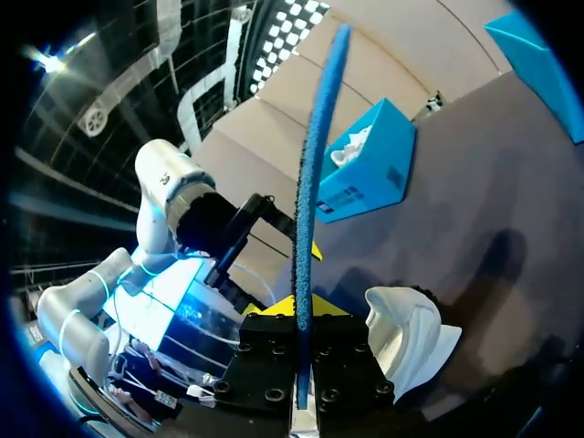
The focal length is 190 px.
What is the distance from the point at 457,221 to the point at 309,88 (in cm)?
231.3

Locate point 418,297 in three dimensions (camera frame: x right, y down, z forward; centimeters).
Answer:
(10.6, 6.9, 14.8)

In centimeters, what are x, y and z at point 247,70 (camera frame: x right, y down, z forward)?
(-180.2, -485.8, 442.3)

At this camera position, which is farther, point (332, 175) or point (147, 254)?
point (332, 175)

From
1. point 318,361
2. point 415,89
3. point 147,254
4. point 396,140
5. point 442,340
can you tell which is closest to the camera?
point 318,361

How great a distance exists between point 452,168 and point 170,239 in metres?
0.55

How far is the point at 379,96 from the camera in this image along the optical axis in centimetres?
186.6

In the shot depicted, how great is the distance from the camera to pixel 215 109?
504.7 cm

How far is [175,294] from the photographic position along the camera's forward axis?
1345 millimetres

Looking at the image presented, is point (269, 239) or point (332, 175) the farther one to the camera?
point (269, 239)

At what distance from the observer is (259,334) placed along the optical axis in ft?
0.22

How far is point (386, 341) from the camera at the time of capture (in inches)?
7.13

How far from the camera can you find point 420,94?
1.72 m

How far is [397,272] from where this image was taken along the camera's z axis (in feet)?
0.95

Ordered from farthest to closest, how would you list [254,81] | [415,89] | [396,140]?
1. [254,81]
2. [415,89]
3. [396,140]

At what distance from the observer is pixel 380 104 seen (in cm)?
45.2

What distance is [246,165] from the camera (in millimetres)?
1730

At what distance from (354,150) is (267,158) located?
4.431 feet

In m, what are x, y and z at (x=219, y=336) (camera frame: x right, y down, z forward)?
(-0.921, 1.204, 1.673)

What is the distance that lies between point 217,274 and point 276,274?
175.4 centimetres

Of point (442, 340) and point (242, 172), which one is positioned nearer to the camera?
point (442, 340)

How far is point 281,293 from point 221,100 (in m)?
6.64

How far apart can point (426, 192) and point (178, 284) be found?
6.047ft
